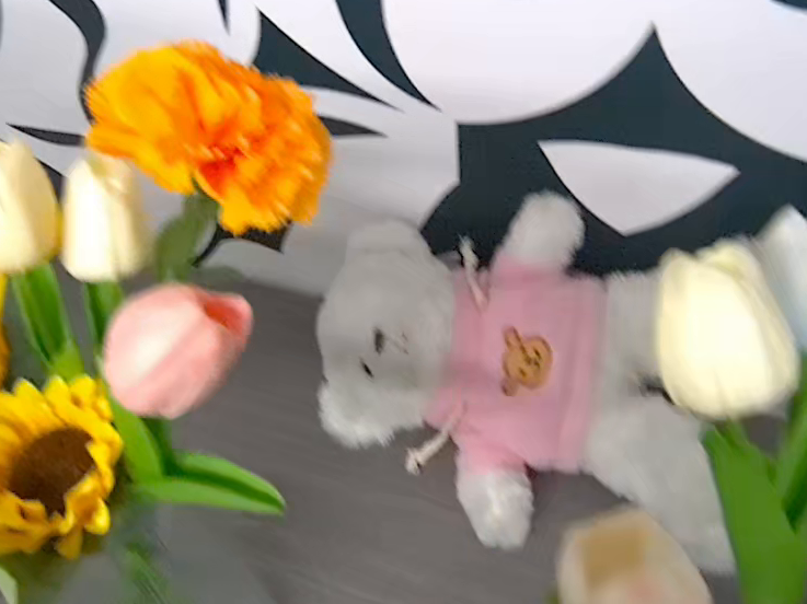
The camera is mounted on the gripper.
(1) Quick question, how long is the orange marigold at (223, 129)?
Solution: 7.2 centimeters.
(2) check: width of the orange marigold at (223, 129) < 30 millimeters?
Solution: No.
